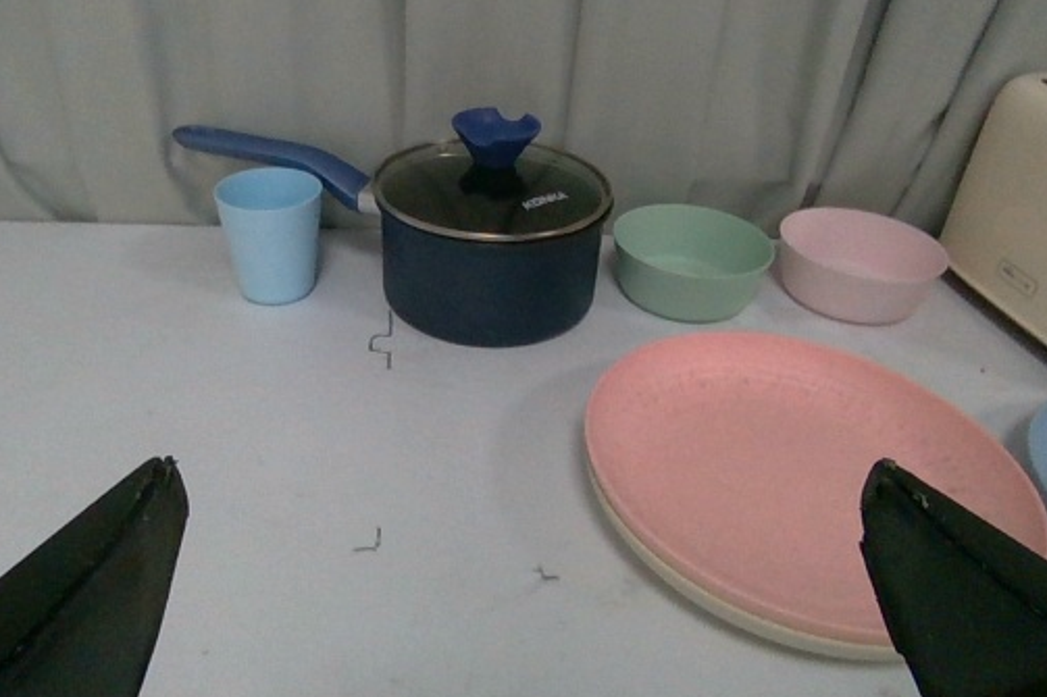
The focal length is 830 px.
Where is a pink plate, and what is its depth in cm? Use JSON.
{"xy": [733, 444], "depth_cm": 47.4}
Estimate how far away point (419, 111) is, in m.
0.638
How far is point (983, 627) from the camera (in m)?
0.080
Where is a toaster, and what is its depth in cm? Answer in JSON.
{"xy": [1020, 227], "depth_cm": 58.8}
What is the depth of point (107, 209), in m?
0.699
